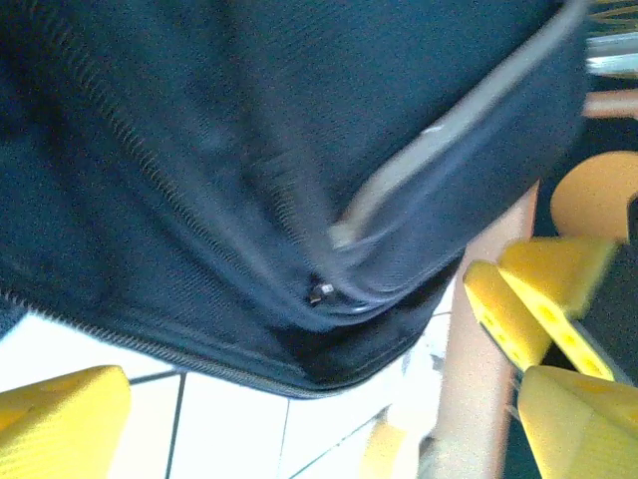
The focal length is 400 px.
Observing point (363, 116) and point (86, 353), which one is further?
point (86, 353)

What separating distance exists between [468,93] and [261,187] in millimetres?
85

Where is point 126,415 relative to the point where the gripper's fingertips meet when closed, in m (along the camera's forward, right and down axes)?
(-0.002, -0.046, 0.006)

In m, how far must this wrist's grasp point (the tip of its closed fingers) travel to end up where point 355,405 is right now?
0.307

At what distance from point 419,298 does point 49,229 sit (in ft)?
0.550

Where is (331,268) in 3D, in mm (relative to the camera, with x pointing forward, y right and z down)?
(128, 5, 9)

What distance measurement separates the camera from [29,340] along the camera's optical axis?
0.419 feet

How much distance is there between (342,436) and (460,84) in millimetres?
319

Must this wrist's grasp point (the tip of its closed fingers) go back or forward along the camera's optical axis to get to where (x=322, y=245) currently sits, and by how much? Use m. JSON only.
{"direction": "forward", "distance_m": 0.028}

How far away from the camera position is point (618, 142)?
2.152 feet

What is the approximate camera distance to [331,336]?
0.169 meters

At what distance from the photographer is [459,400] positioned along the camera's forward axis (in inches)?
28.35

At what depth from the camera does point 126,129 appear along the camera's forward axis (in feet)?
0.308

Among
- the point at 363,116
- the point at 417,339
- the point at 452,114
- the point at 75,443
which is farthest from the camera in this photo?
the point at 417,339

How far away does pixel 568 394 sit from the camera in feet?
0.258

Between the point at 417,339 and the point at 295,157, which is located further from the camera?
the point at 417,339

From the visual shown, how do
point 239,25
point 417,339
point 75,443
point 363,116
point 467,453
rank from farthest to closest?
1. point 467,453
2. point 417,339
3. point 363,116
4. point 239,25
5. point 75,443

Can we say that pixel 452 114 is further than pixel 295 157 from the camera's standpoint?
Yes

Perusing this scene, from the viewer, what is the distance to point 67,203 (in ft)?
0.314

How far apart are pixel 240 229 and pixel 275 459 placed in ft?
0.700

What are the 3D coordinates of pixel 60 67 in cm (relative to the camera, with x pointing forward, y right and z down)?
(8.7, -5.7, -3.9)

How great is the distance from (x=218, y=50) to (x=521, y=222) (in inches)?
28.47

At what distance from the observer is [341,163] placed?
117 millimetres

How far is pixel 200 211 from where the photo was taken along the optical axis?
0.352 ft

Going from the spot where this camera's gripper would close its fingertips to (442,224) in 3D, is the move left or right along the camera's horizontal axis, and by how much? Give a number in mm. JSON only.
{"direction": "right", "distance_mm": 47}

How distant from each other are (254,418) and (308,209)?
0.573ft

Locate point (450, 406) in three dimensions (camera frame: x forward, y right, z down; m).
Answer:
(0.727, 0.247, 0.305)
